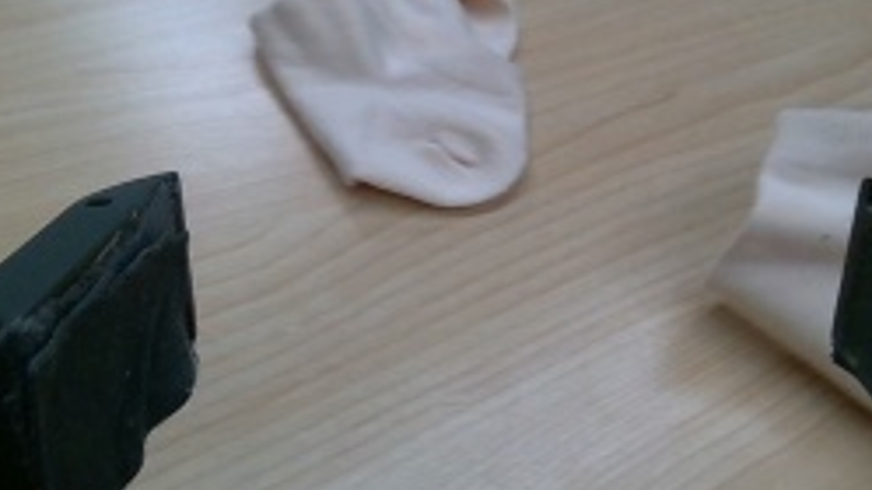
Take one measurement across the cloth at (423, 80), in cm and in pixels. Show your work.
Real size ≈ 8.2 cm
Endpoints: (284, 95), (521, 71)
Apparent size = √((521 - 284)² + (95 - 71)²) = 238 px
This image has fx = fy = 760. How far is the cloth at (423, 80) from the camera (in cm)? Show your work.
Depth = focal length · real size / apparent size = 760 · 8.2 / 238 = 26.2 cm
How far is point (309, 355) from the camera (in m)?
0.19
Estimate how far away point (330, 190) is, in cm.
23.1
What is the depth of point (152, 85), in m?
0.26
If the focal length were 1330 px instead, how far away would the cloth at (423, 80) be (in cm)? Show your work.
Depth = focal length · real size / apparent size = 1330 · 8.2 / 238 = 45.8 cm
